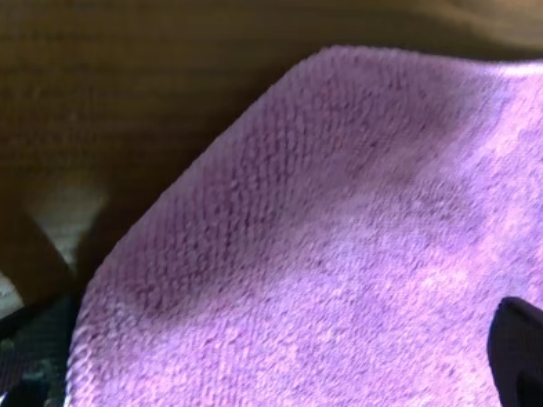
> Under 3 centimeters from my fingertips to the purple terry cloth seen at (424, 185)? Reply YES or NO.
NO
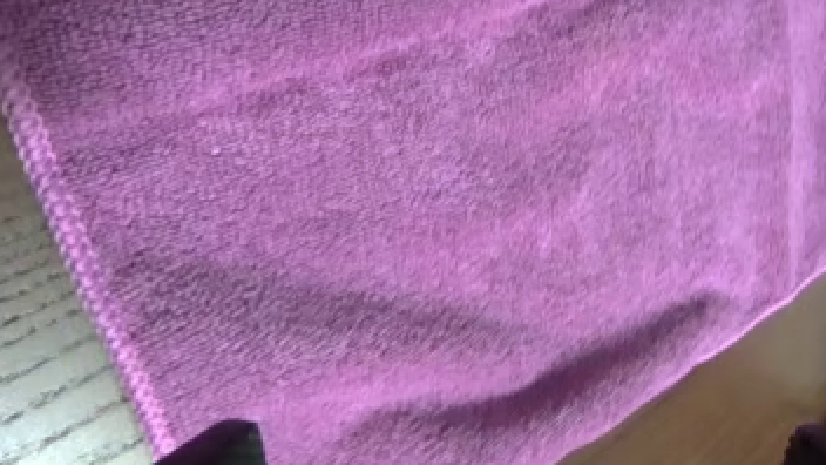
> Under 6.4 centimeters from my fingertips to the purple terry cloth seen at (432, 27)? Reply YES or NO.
NO
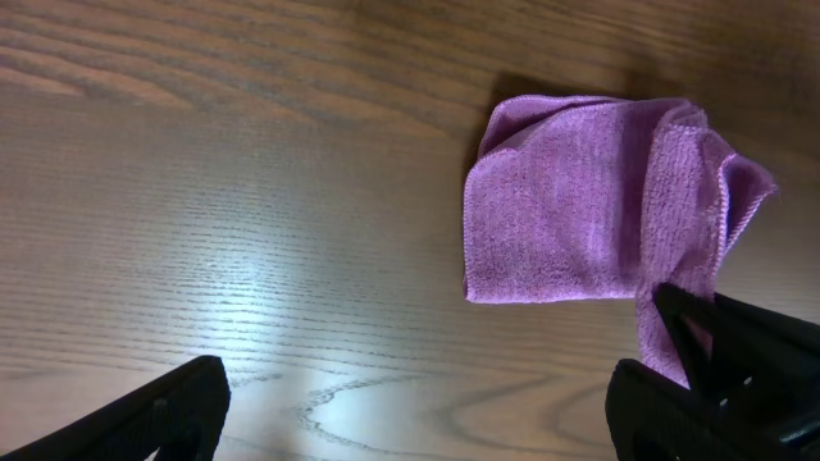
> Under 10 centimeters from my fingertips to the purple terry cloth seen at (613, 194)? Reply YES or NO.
NO
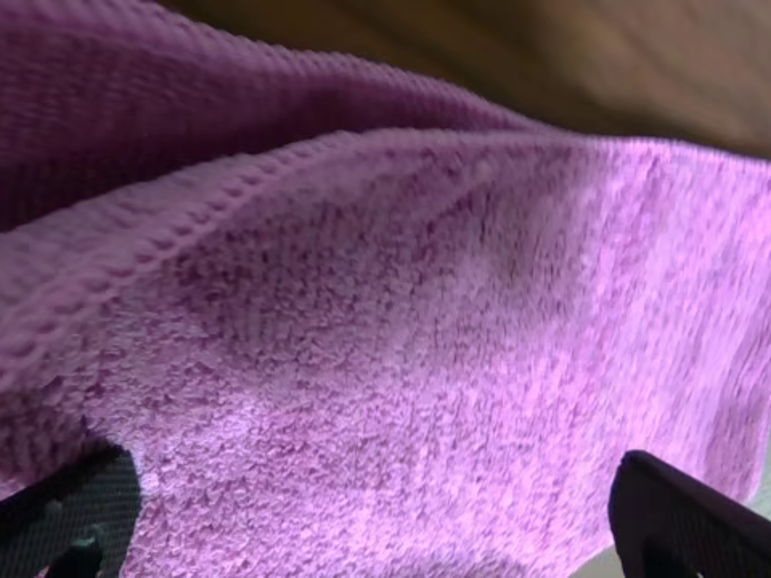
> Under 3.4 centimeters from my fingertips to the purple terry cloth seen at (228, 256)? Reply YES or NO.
NO
